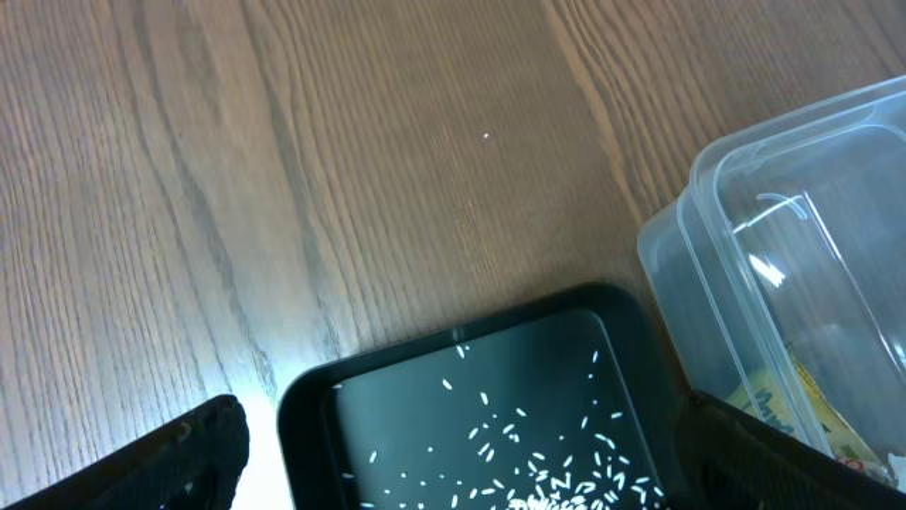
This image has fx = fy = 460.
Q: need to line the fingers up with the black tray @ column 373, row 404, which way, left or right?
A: left
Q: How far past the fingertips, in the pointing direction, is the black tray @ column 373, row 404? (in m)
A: 0.124 m
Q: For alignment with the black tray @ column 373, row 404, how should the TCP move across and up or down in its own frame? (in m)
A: 0.046 m left, 0.115 m down
